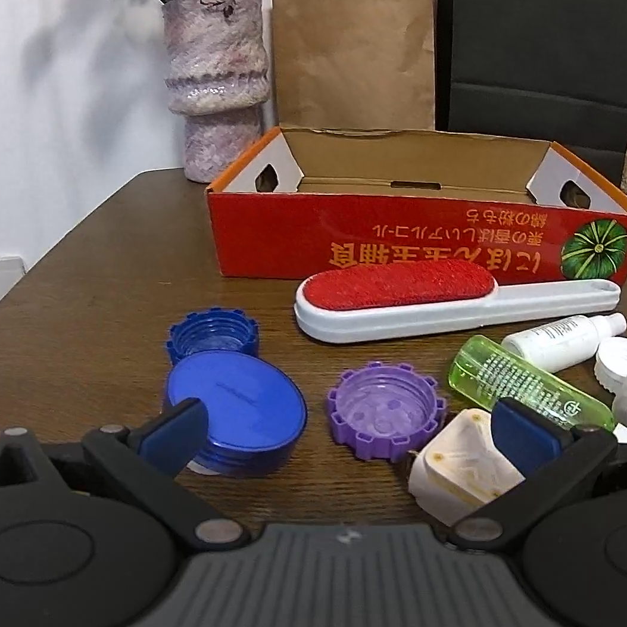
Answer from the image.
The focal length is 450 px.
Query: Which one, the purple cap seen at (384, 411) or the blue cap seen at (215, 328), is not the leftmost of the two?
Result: the purple cap
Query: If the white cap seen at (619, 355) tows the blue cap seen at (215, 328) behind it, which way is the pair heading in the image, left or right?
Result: right
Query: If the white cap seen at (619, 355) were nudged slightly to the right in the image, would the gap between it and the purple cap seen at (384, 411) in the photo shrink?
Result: no
